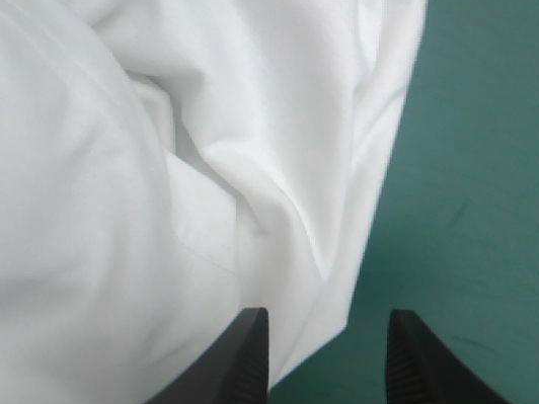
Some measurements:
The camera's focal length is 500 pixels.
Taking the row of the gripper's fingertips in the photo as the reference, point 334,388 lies below it.
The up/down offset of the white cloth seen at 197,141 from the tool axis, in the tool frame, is 1.6 inches up.
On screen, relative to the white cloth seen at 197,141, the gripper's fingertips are lower.
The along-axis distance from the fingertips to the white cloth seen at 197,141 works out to 2.0 inches.
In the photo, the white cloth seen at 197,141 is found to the left of the gripper.
